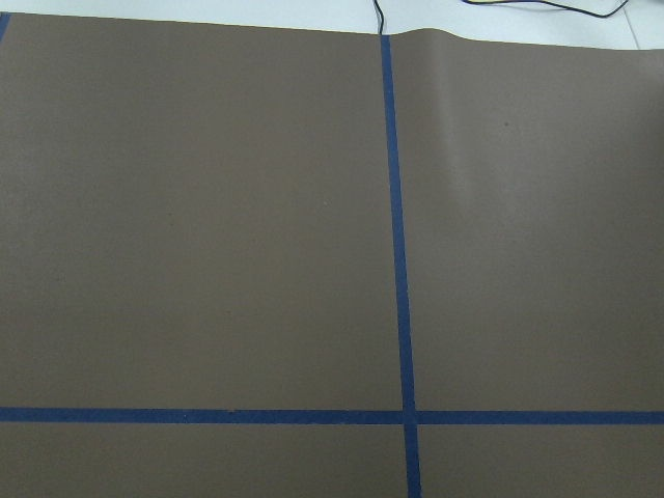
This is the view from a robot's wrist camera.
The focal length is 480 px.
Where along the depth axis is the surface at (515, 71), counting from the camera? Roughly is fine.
~522 mm
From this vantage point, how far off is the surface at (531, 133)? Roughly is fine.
~487 mm
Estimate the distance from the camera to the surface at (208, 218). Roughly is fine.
~420 mm
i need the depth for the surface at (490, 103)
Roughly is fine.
~499 mm
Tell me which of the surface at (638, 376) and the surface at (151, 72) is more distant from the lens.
The surface at (151, 72)
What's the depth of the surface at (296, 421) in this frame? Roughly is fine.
~357 mm
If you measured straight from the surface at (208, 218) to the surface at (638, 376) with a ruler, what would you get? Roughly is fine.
~382 mm
